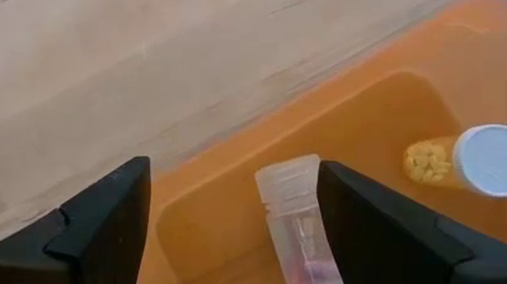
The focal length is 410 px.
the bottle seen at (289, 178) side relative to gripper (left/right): right
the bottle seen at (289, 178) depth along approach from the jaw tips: 3 inches
